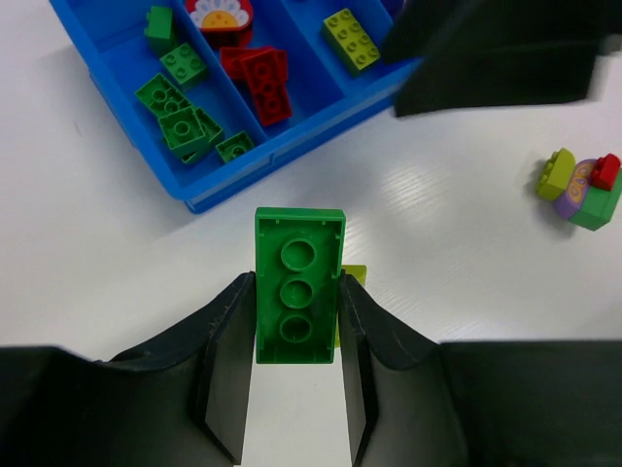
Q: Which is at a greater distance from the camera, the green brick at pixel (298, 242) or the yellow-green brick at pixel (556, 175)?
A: The yellow-green brick
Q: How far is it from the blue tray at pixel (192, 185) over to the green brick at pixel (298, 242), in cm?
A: 17.4cm
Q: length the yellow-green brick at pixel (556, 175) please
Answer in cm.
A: 5.7cm
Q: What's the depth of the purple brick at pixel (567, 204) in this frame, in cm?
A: 39.7cm
